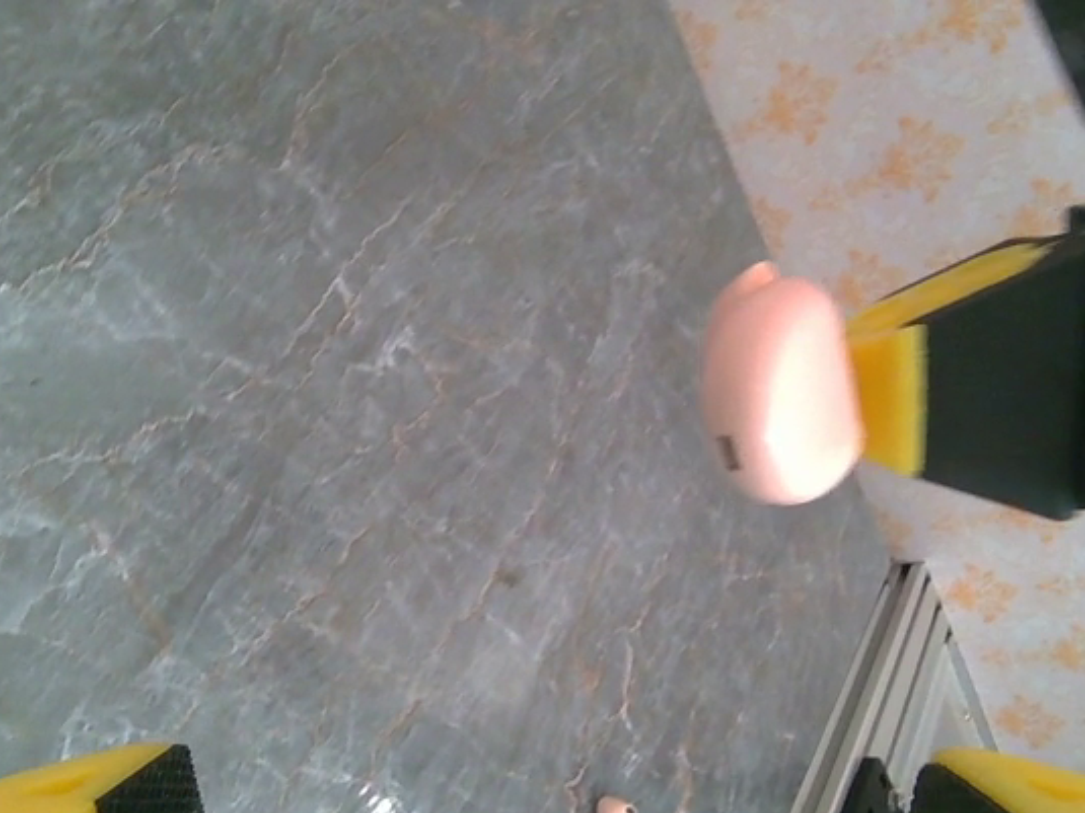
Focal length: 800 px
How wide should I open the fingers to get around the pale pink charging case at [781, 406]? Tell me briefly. It's about 0.033 m across.
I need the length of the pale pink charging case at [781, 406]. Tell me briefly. Around 0.053 m, longest side.
